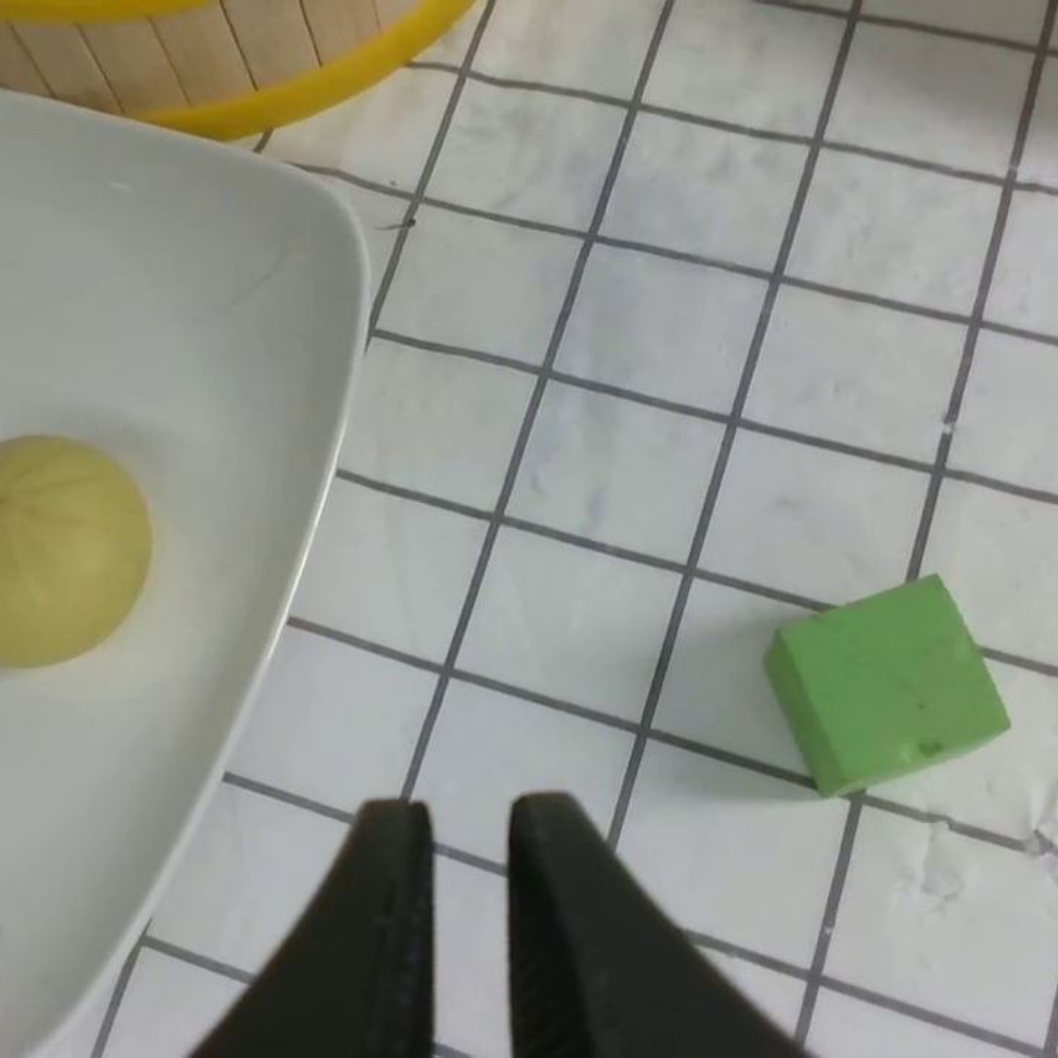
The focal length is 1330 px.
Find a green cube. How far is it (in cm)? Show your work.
Location: (886, 692)
Endpoints: (788, 722), (977, 649)
Size in the image = √((977 - 788)² + (722 - 649)²) = 203 px
Physical size ≈ 4.1 cm
Distance = focal length × physical size / size in the image = 1330 × 4.1 / 203 = 26.9 cm
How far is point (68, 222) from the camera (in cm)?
36.8
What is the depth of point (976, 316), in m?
0.33
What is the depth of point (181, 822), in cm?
30.8
